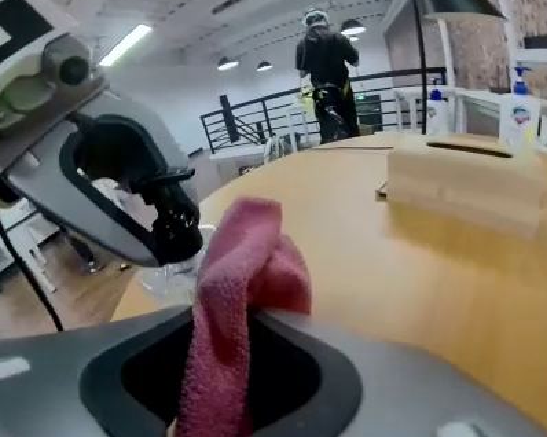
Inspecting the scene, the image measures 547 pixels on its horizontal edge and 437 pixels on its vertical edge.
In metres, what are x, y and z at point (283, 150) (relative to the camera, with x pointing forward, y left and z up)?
(2.677, -0.151, 0.887)

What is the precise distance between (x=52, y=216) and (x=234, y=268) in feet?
0.31

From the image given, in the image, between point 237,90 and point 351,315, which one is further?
point 237,90

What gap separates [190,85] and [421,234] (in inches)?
221.11

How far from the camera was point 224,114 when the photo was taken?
4285 millimetres

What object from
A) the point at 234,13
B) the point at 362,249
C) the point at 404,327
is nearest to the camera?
the point at 404,327

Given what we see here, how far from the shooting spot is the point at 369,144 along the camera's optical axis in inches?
22.61

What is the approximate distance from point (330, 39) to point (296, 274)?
1.95 m

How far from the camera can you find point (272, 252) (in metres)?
0.10

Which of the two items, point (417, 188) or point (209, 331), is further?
point (417, 188)

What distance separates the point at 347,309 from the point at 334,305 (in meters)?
0.01

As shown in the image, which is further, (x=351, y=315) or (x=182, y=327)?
(x=351, y=315)

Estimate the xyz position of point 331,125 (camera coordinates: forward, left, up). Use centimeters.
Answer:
(168.3, -51.3, 77.1)

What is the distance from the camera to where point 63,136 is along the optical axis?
0.07 metres

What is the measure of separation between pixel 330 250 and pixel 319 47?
5.977ft

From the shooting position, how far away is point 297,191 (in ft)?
1.43

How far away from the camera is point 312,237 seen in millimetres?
308

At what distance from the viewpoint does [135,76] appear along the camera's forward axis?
348.9 cm

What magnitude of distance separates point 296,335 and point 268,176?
1.593ft

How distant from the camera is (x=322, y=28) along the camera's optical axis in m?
1.35

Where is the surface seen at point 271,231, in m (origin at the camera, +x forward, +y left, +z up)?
(0.106, 0.001, -0.007)

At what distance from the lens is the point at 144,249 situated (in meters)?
0.10

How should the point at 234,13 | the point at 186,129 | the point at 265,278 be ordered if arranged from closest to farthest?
the point at 265,278
the point at 234,13
the point at 186,129
